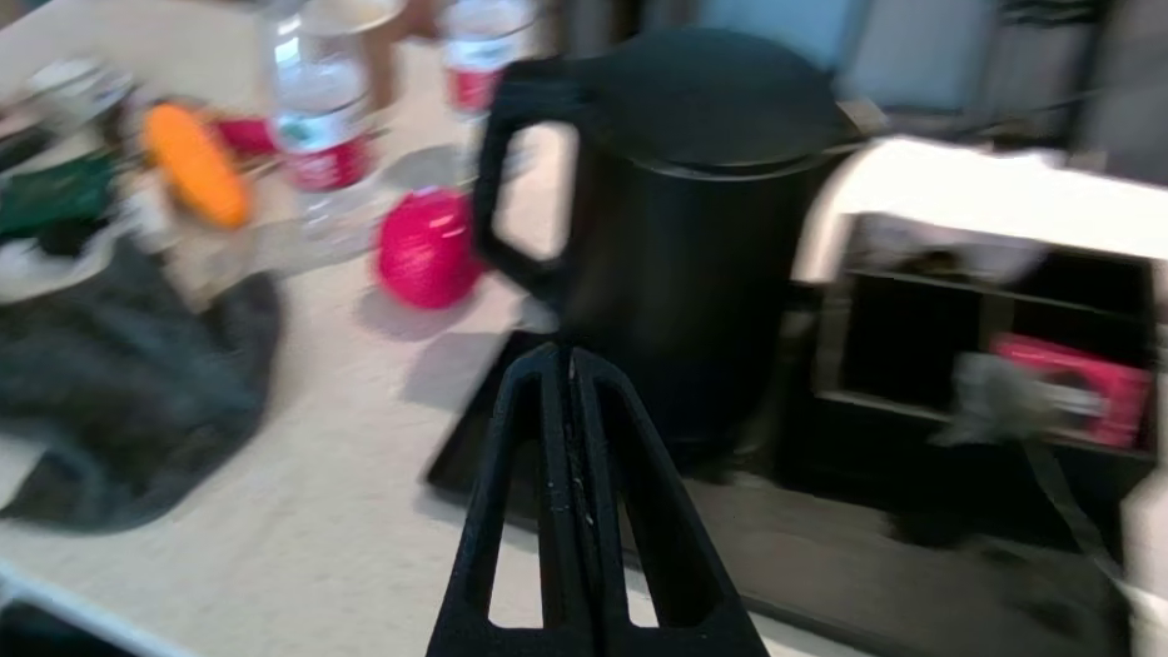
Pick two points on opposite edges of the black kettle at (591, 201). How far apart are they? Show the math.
Physical size ≈ 16.6 cm
Opposite edges: (480, 158), (789, 279)
Apparent size = √((789 - 480)² + (279 - 158)²) = 332 px
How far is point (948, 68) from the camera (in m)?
1.65
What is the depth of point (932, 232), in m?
0.46
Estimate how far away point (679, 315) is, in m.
0.41
